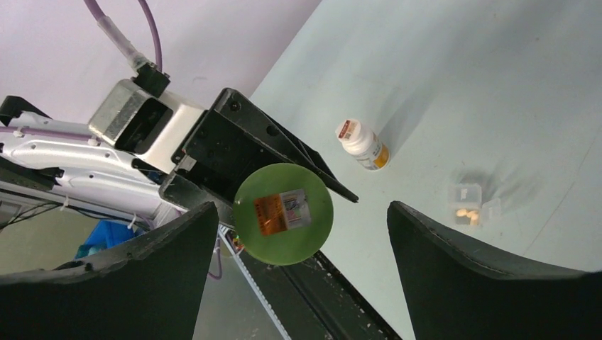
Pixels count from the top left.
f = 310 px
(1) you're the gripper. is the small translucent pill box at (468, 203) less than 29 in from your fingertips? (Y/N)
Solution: Y
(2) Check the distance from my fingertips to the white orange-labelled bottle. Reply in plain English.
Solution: 12.3 in from the fingertips.
